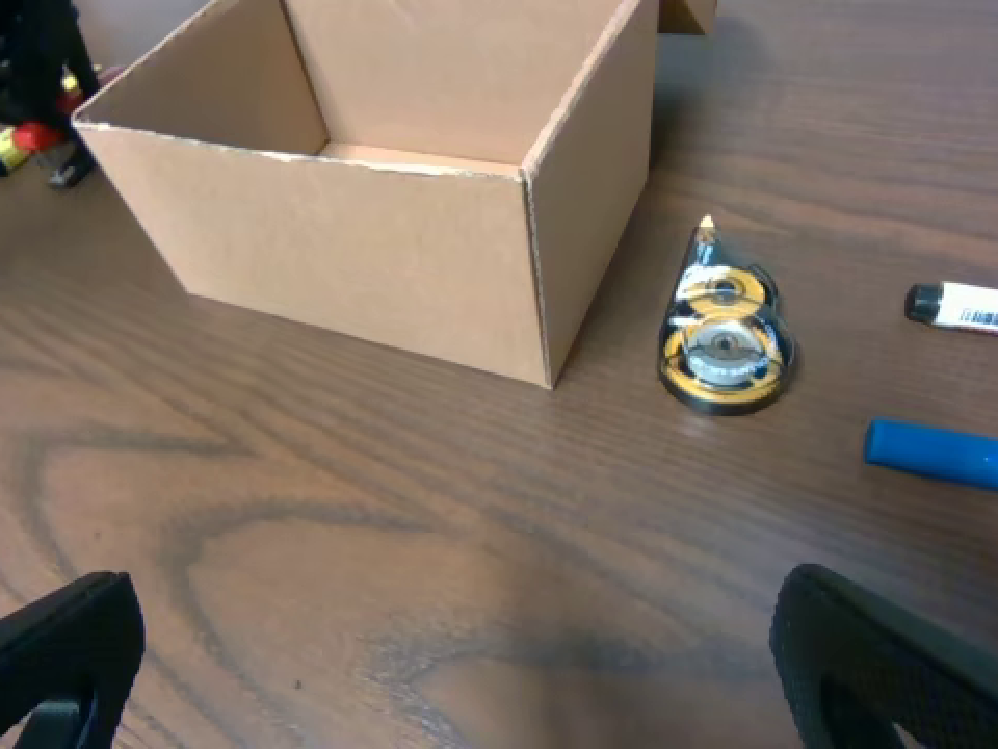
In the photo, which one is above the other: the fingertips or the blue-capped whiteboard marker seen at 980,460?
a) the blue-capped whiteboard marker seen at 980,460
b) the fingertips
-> a
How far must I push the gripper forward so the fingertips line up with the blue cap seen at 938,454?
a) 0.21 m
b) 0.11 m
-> b
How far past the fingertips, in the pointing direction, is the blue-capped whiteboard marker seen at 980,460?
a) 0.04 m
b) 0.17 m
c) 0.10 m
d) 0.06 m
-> c
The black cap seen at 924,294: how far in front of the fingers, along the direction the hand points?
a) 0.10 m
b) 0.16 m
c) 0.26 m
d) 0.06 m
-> b
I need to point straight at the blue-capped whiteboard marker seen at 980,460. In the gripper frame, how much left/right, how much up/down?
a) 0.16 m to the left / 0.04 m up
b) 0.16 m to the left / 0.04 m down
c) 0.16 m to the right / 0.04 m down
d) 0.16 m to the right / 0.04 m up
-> c
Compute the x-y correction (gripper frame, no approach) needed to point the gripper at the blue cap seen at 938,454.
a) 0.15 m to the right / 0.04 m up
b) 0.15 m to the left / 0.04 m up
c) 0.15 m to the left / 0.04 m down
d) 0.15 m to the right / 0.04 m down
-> d
